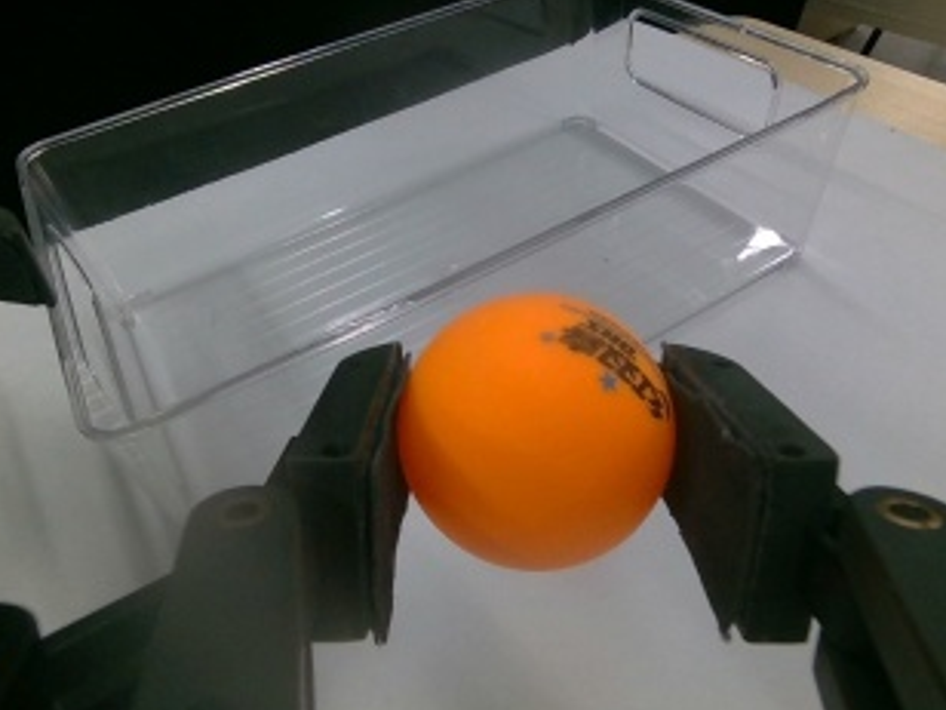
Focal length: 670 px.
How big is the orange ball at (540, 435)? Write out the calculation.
Actual size ≈ 3.6 cm
Opposite edges: (439, 334), (635, 529)
Size in pixels = sqrt((635 - 439)^2 + (529 - 334)^2) = 276 px
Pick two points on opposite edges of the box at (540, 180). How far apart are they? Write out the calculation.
Actual size ≈ 25.5 cm
Opposite edges: (57, 341), (859, 74)
Size in pixels = sqrt((859 - 57)^2 + (341 - 74)^2) = 845 px
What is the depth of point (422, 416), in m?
0.085
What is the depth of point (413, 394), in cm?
8.8
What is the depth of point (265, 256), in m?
0.306
